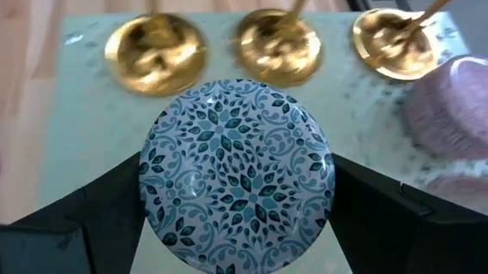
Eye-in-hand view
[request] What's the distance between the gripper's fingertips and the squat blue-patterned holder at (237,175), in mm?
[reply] ~27mm
